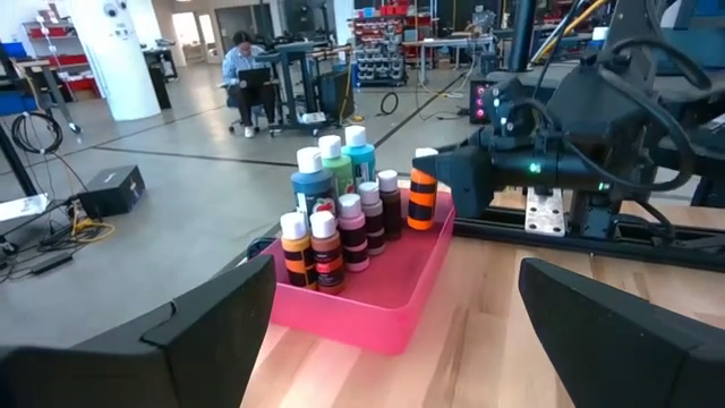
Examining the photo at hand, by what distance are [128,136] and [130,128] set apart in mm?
440

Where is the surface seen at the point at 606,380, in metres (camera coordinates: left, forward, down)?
(-0.049, 0.074, 0.035)

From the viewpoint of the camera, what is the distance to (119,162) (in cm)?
374.4

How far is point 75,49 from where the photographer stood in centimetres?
524.9

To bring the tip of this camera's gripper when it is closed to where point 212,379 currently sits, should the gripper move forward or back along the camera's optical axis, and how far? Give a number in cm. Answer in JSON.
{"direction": "back", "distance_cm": 3.7}

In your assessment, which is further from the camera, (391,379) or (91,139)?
(91,139)

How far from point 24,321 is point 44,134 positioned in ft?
4.44

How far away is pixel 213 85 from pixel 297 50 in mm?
2712

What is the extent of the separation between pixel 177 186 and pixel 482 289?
3166 millimetres

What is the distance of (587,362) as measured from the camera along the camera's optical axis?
0.08 metres

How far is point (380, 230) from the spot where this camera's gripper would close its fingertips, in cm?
38.6

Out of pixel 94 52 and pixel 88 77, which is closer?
pixel 94 52

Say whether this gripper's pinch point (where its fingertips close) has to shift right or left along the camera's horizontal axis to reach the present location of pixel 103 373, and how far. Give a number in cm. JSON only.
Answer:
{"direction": "left", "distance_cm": 4.4}

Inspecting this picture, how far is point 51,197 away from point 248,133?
6.407ft

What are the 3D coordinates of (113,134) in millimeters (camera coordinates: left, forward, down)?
(3297, 4755, -955)

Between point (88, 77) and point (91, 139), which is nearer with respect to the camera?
point (91, 139)

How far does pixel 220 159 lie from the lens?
361.4cm

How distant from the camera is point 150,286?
1895 mm

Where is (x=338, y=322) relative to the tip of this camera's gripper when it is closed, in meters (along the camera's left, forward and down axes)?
(0.037, 0.249, 0.093)

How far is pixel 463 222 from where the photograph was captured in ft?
1.76

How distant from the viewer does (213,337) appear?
7.2cm

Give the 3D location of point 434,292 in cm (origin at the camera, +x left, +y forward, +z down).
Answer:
(-8.1, 43.2, 10.1)

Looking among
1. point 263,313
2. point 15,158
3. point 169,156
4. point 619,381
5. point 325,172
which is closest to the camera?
point 619,381

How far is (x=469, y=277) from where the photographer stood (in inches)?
17.84

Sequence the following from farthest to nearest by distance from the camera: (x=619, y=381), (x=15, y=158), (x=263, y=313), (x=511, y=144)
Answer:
(x=15, y=158) → (x=511, y=144) → (x=263, y=313) → (x=619, y=381)

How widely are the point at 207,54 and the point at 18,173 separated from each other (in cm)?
346.4

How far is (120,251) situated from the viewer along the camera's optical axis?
2229 mm
